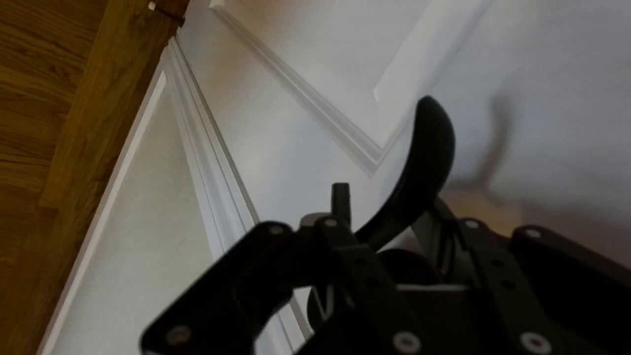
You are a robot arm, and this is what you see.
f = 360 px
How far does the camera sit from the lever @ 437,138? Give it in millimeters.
142 mm

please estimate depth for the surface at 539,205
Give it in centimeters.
16.1 cm

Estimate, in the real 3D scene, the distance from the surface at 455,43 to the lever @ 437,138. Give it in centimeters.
11.3 cm

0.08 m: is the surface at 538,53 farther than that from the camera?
yes

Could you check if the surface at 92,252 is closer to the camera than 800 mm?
no

